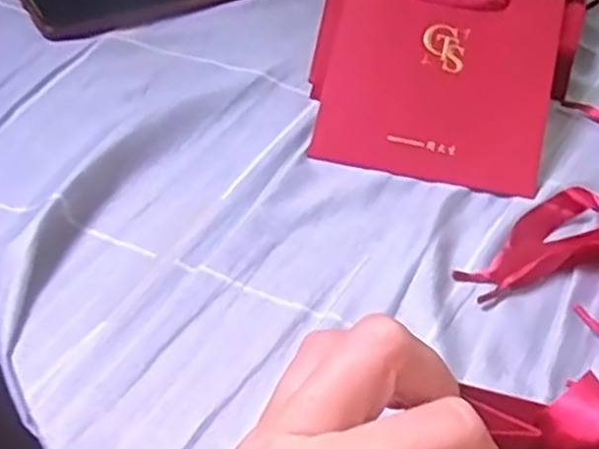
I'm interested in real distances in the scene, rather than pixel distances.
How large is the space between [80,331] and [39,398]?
3.8 centimetres

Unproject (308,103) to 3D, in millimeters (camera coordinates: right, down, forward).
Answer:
(7, -79, 482)

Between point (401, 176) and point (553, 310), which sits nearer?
point (553, 310)

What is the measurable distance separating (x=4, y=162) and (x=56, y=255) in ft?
0.288

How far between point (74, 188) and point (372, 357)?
0.918 feet

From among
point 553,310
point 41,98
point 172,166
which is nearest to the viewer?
point 553,310

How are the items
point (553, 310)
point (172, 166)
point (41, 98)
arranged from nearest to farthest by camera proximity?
point (553, 310) < point (172, 166) < point (41, 98)

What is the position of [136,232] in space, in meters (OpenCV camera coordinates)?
(-0.088, 0.005, 0.403)

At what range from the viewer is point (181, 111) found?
1.527 ft

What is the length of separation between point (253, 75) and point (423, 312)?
0.216 metres

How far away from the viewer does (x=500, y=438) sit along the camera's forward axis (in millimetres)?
177

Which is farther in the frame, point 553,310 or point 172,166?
point 172,166

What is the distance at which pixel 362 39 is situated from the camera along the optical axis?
0.464 m

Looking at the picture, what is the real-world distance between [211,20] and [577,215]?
291 mm

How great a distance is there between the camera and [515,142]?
0.442m

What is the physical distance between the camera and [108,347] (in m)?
0.350

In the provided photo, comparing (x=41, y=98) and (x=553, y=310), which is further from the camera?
(x=41, y=98)

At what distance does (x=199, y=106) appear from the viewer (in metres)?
0.472

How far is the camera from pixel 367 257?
15.52 inches

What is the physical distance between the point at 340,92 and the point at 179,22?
149mm

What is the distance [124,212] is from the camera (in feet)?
1.340

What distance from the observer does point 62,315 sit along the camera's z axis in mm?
361

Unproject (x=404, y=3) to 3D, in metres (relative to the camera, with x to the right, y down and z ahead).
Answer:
(0.068, -0.141, 0.468)
